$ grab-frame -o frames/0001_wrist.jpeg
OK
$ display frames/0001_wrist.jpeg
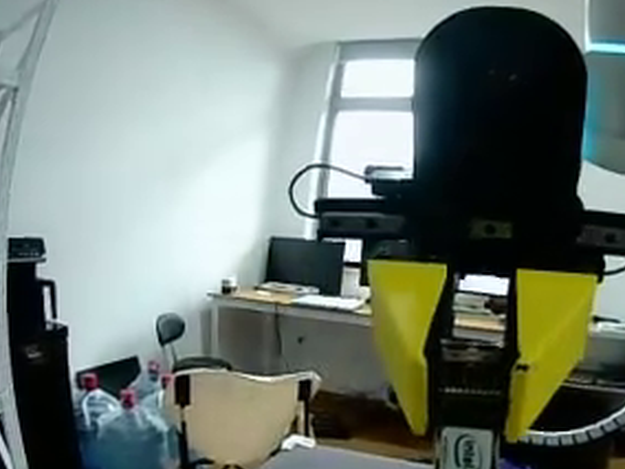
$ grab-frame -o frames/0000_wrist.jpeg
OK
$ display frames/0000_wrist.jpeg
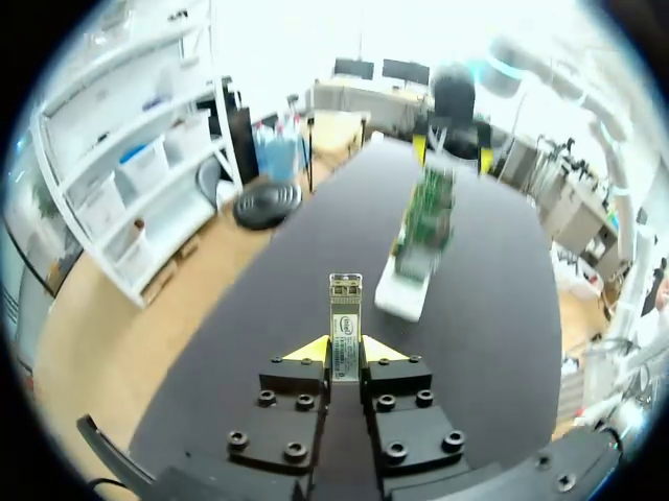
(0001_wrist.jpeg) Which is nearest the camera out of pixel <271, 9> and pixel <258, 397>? pixel <258, 397>
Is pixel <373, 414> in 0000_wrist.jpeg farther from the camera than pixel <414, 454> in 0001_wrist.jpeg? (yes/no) no
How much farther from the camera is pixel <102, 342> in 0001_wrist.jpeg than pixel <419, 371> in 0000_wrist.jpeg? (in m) 2.06
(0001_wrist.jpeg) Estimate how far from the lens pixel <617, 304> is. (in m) 2.29
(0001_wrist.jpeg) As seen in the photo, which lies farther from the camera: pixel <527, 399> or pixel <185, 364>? pixel <185, 364>
